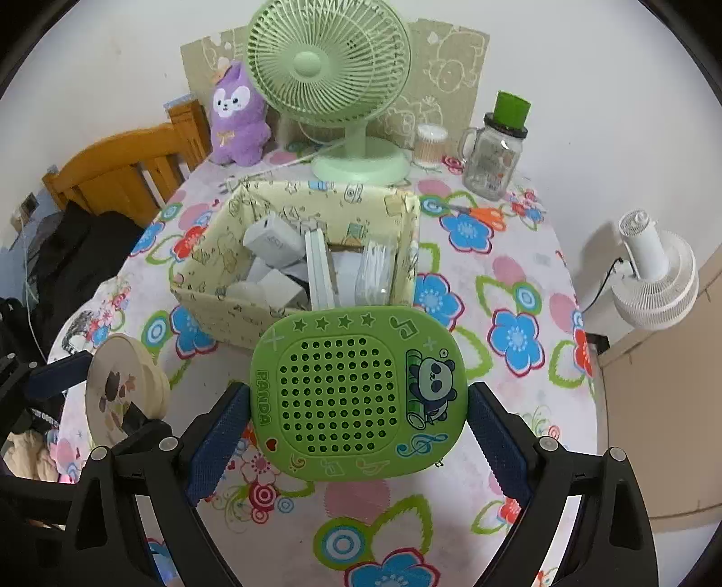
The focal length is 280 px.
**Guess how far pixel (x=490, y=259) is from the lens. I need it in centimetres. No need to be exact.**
34 cm.

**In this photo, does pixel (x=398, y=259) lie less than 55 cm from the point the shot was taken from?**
Yes.

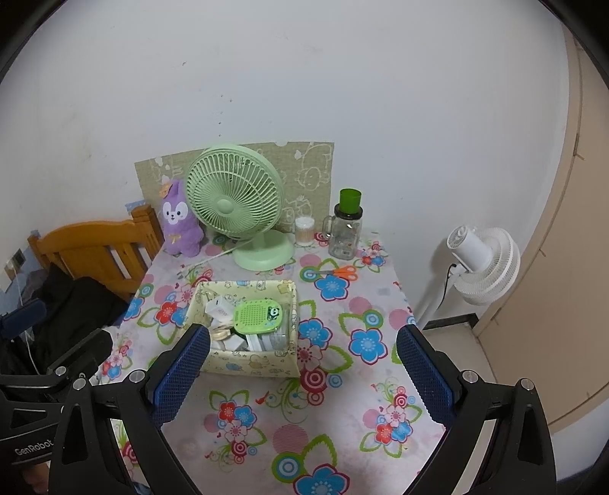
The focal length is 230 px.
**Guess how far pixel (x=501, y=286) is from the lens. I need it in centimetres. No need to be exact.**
53 cm.

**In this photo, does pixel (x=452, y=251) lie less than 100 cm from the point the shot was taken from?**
Yes.

